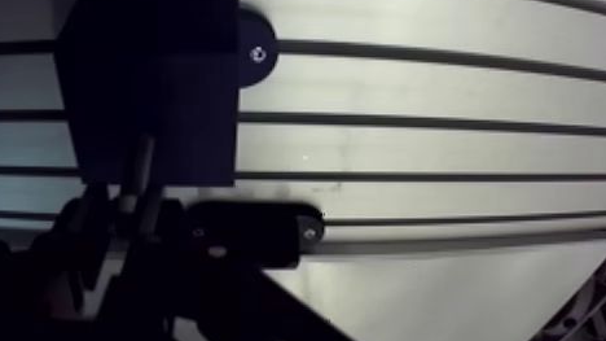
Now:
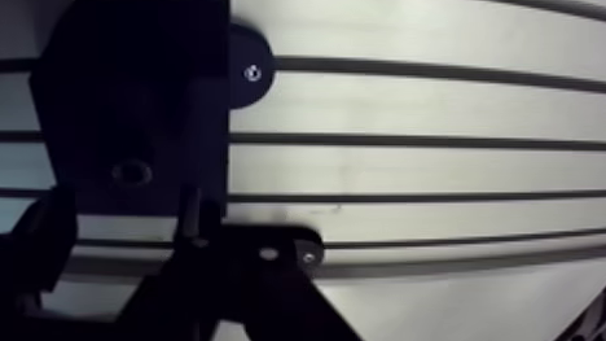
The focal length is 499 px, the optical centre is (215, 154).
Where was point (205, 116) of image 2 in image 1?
[217, 93]
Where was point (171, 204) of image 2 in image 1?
[184, 180]
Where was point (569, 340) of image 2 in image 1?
[560, 323]
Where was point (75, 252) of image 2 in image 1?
hidden
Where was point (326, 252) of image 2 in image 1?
[326, 228]
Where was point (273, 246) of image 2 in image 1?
[275, 223]
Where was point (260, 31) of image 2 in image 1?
[265, 16]
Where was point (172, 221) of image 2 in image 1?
[180, 197]
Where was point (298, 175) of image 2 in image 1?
[300, 153]
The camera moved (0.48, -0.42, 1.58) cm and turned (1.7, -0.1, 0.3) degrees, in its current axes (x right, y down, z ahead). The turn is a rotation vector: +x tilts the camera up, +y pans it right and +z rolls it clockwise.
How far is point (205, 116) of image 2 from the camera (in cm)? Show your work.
Same point in image 1: (217, 93)
Lens distortion: small
With the camera's turn undone = (217, 93) rotated by (-1.7, 0.1, -0.3) degrees = (218, 108)
Shift in x = 218 - 205 = 13 px
Pixels from centre = 218 - 215 = 3 px
Depth = (focal length · move right - pixels from centre · move ahead) / shift = (499 · 0.48 - 3 · 1.58) / 13 = (239.52 - 4.74) / 13 = 234.78 / 13 = 18.1 cm
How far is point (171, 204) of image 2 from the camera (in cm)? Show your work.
Same point in image 1: (184, 180)
Lens distortion: small
With the camera's turn undone = (184, 180) rotated by (-1.7, 0.1, -0.3) degrees = (185, 195)
Shift in x = 185 - 171 = 14 px
Pixels from centre = 185 - 215 = -30 px
Depth = (focal length · move right - pixels from centre · move ahead) / shift = (499 · 0.48 - (-30) · 1.58) / 14 = (239.52 - (-47.4)) / 14 = 286.92 / 14 = 20.5 cm
